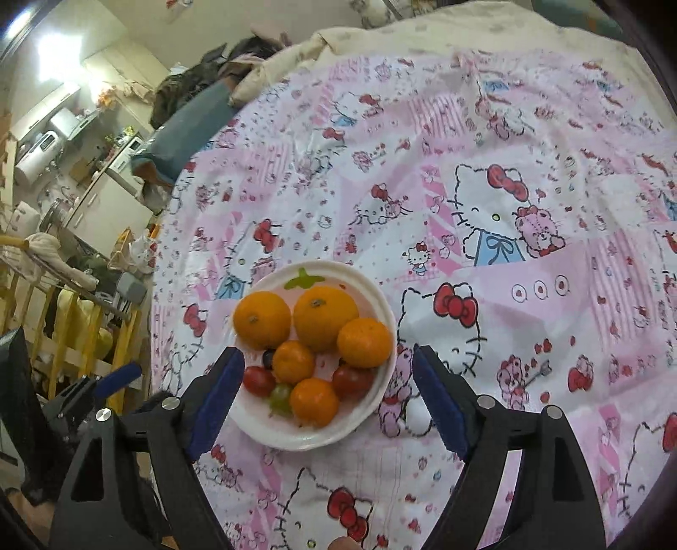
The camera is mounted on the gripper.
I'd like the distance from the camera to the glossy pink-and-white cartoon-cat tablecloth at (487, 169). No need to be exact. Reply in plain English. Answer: The glossy pink-and-white cartoon-cat tablecloth at (487, 169) sits 0.24 metres from the camera.
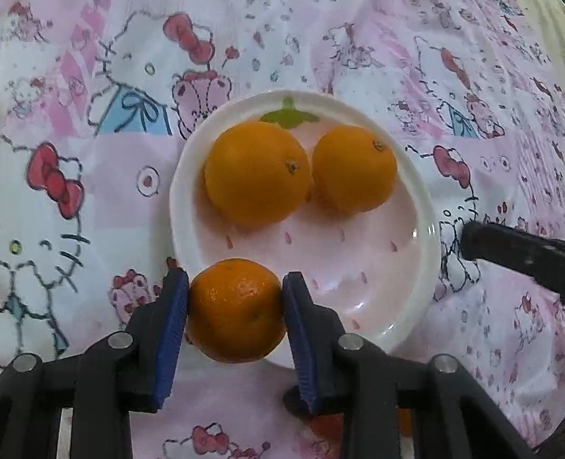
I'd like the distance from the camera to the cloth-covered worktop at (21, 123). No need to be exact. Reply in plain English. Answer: The cloth-covered worktop at (21, 123) sits 0.14 metres from the camera.
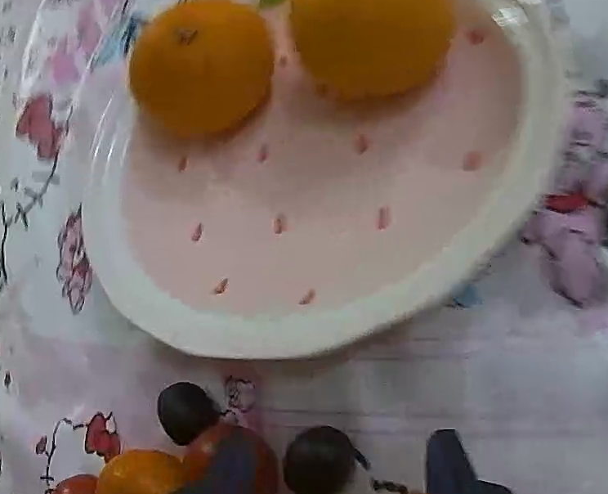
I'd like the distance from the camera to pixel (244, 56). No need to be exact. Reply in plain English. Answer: Pixel (244, 56) sits 0.19 metres from the camera.
